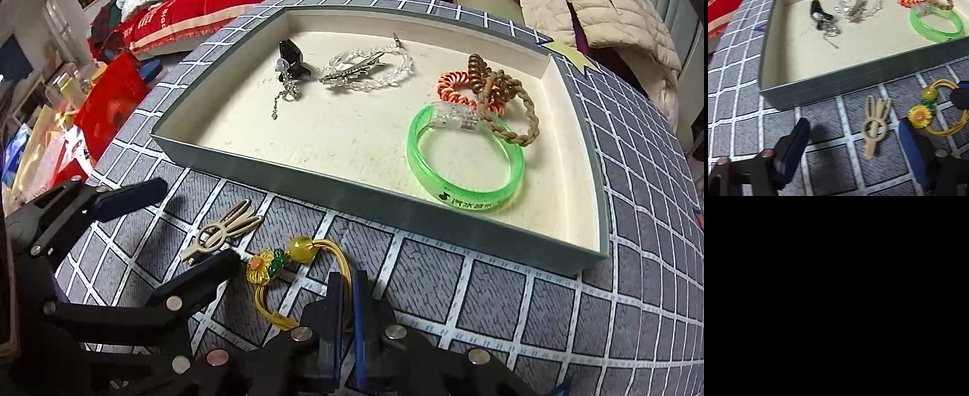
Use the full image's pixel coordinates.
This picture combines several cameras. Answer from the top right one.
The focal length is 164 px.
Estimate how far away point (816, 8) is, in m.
0.182
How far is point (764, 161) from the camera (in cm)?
6.5
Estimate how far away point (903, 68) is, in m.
0.139
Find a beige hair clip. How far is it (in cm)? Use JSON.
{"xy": [874, 130], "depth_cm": 12.1}
